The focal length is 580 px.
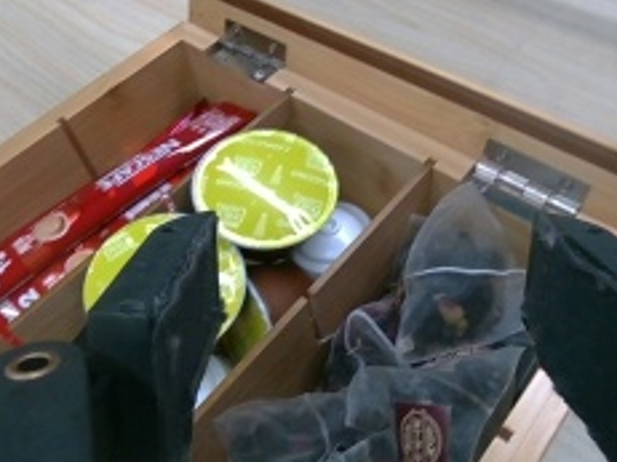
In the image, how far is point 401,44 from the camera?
0.223 meters

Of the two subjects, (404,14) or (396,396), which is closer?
(396,396)

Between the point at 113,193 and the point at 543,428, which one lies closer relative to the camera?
the point at 543,428

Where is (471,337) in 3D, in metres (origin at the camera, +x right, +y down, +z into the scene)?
(0.053, 0.035, 0.189)

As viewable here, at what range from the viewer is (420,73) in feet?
0.705

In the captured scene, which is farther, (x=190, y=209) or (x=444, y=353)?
(x=190, y=209)

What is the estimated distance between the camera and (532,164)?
0.198 meters

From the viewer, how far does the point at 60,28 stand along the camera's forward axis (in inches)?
16.59

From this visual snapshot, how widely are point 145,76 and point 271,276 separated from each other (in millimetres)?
119

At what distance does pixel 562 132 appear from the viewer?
0.192m

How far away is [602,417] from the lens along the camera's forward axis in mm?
76

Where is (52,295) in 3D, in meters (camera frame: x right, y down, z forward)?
(-0.085, 0.021, 0.195)

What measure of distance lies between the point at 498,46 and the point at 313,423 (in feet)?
0.465

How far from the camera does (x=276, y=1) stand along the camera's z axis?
0.824ft

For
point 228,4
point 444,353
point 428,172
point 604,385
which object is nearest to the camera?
point 604,385

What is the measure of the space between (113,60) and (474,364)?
323 mm

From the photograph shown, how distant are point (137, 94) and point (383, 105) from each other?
0.382 feet

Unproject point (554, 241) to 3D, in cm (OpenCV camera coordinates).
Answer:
(3.6, 0.2, 8.3)

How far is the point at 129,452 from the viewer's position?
69 mm

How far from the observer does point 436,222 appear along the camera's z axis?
191mm

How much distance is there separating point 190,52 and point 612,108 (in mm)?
183

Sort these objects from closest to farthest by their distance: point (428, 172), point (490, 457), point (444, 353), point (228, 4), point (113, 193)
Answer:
point (490, 457), point (444, 353), point (428, 172), point (113, 193), point (228, 4)

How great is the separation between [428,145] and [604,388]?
0.494 ft
